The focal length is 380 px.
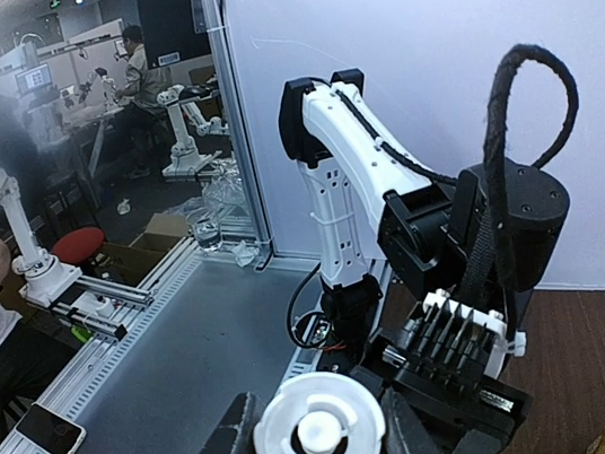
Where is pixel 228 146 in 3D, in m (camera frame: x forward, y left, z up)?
(1.270, 0.252, 0.273)

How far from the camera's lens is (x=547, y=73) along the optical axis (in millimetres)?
502

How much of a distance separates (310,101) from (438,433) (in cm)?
33.2

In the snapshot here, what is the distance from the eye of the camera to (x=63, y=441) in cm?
50.7

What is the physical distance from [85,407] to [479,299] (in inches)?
27.41

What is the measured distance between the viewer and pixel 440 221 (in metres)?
0.282

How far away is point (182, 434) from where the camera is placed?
53.1 centimetres

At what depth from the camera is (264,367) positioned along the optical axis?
2.075 feet

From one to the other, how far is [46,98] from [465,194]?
3.485m

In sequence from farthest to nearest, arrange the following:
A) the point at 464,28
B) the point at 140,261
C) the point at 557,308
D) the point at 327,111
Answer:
the point at 140,261 → the point at 557,308 → the point at 464,28 → the point at 327,111

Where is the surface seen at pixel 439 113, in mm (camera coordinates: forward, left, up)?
(606, -234, 192)

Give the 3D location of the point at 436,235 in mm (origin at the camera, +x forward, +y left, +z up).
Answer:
(275, -100, -7)

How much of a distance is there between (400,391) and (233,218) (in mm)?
931

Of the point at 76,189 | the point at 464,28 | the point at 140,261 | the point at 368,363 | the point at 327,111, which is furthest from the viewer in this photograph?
the point at 76,189

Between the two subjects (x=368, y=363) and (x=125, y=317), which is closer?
(x=368, y=363)

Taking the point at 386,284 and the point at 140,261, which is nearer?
the point at 386,284

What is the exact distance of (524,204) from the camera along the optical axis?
179mm

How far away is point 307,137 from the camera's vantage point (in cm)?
45.1

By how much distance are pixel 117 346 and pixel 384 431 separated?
2.582ft

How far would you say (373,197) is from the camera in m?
0.316

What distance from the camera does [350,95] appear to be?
387 millimetres

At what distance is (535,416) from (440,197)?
1.339ft

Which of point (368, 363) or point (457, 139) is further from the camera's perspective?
point (457, 139)
